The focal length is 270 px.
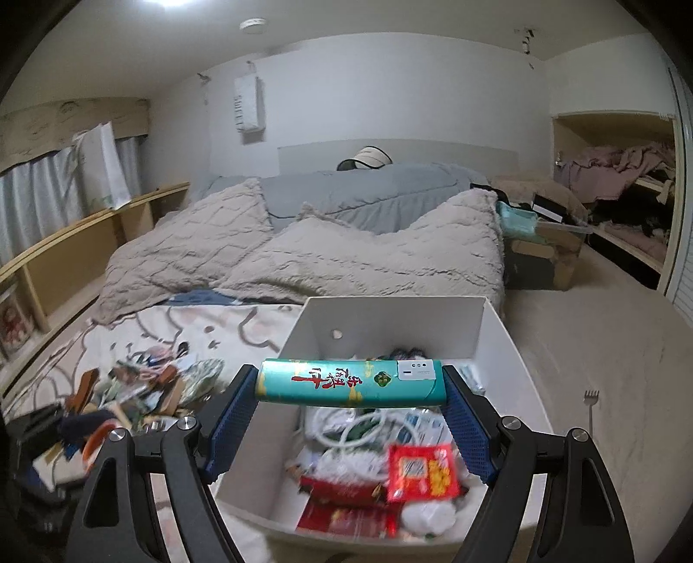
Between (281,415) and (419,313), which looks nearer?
(281,415)

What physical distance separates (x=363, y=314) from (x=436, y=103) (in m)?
1.106

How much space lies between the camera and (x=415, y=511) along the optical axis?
0.577 feet

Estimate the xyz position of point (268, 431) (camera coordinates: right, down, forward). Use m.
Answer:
(-0.080, 0.131, 0.235)

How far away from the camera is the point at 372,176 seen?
0.857 metres

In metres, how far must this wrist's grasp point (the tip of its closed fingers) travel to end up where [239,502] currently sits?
0.165

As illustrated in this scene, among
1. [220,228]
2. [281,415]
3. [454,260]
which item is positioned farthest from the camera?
[220,228]

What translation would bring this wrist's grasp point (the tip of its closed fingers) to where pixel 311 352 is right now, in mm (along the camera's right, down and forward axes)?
(-56, 43, 261)

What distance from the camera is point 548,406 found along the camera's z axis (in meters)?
0.302

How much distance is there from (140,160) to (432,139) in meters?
1.660

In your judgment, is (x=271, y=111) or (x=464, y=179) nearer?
(x=464, y=179)

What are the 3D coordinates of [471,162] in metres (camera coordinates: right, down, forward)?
(0.565, -0.633, 1.033)

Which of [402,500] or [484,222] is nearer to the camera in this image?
[402,500]

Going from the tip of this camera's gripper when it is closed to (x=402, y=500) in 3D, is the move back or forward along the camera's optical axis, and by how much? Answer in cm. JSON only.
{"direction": "forward", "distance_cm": 5.0}

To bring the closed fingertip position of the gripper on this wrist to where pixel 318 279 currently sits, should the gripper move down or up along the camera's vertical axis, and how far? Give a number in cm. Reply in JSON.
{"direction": "up", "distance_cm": 7.5}

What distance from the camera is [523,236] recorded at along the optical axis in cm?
53.5

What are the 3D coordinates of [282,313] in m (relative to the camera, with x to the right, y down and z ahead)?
(-0.129, 0.028, 0.512)

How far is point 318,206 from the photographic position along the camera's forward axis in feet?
2.858

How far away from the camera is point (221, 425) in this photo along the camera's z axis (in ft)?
0.236

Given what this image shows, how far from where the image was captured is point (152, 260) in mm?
661

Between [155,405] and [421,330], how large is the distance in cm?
41.9

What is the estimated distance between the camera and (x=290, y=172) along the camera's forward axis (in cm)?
114.0

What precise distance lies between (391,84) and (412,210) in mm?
673

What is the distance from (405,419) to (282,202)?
83.0 centimetres

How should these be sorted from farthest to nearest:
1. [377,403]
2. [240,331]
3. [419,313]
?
[240,331] → [419,313] → [377,403]

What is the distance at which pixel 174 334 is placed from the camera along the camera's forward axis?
0.512 metres

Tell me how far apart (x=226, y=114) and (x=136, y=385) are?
1.283m
